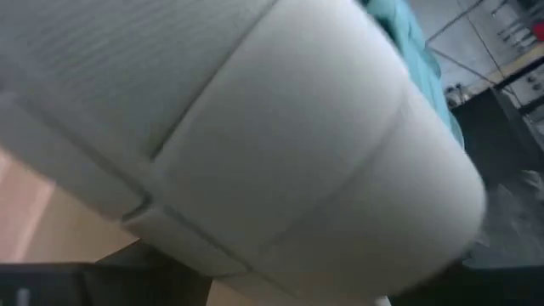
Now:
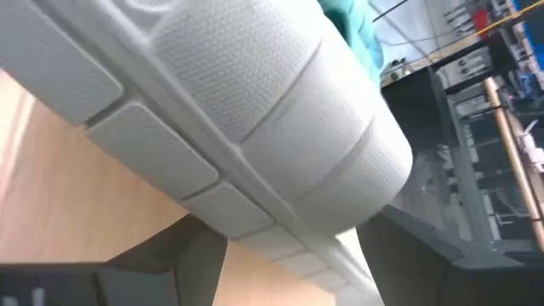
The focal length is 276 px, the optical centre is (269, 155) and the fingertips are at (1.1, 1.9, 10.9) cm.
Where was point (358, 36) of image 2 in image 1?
[406, 40]
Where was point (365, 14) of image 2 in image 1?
[411, 23]
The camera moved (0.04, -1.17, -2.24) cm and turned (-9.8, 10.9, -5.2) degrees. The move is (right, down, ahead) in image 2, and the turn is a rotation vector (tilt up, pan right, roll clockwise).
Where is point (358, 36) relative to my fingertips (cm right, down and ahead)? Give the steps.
In image 1: (406, 40)
Lens distortion: small
With the camera's turn undone = (406, 40) rotated by (9.8, -10.9, 5.2) degrees = (366, 3)
Disparity in y = 3 − 36 = -33 px
Pixels from centre = 3 − 155 = -152 px
Depth = (focal length × move down − pixels from centre × move ahead) / disparity = (276 × (-1.17) − (-152) × (-2.24)) / (-33) = (-322.92 − 340.48) / (-33) = -663.4 / (-33) = 20.1 cm
Right of the camera = (x − centre x) × depth / focal length = (358 − 269) × 20.1 / 276 = 6.5 cm
Down from the camera = (y − centre y) × depth / focal length = (36 − 155) × 20.1 / 276 = -8.7 cm
Offset = (right, down, depth) − fingertips = (6.5, -8.7, 20.1) − (1.1, 1.9, 10.9) = (5.4, -10.6, 9.2) cm
Would the fingertips close on that exact spot? no
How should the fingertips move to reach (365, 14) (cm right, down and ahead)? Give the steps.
In image 1: (411, 23)
Lens distortion: small
With the camera's turn undone = (411, 23) rotated by (9.8, -10.9, 5.2) degrees = (373, -15)
Disparity in y = -15 − 14 = -29 px
Pixels from centre = -15 − 155 = -170 px
Depth = (focal length × move down − pixels from centre × move ahead) / disparity = (276 × (-1.17) − (-170) × (-2.24)) / (-29) = (-322.92 − 380.8) / (-29) = -703.72 / (-29) = 24.3 cm
Right of the camera ≈ 8.6 cm
Down from the camera ≈ -12.5 cm
Offset = (right, down, depth) − fingertips = (8.6, -12.5, 24.3) − (1.1, 1.9, 10.9) = (7.5, -14.4, 13.4) cm
Would the fingertips close on that exact spot? no
